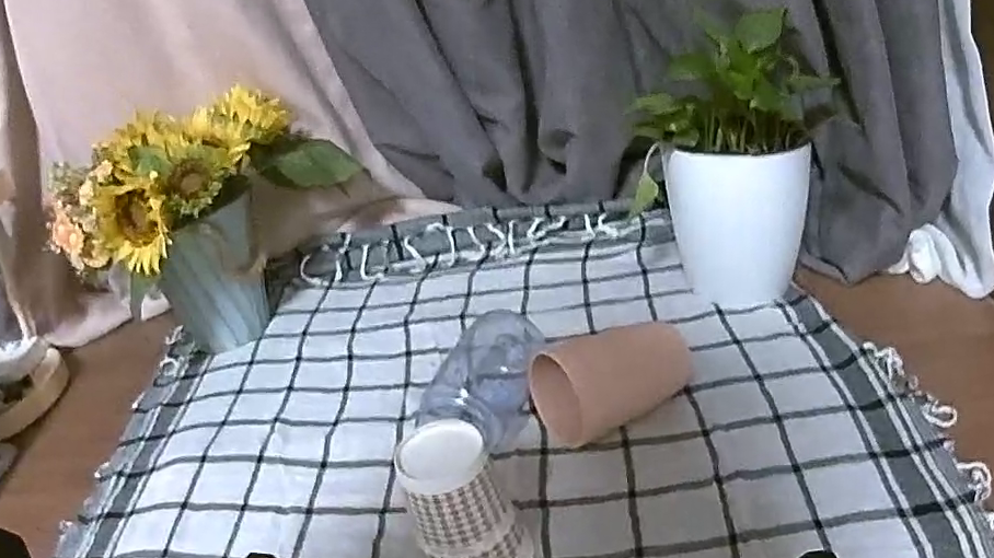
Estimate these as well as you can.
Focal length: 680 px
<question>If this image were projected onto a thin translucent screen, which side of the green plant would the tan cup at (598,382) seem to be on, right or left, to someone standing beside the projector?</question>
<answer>Left.</answer>
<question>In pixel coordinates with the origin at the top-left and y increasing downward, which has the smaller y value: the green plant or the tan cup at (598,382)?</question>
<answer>The green plant.</answer>
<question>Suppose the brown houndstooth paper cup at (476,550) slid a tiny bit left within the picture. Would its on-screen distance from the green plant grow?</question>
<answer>Yes.</answer>
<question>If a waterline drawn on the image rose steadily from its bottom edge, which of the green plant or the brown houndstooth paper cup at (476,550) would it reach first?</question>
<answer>The brown houndstooth paper cup.</answer>
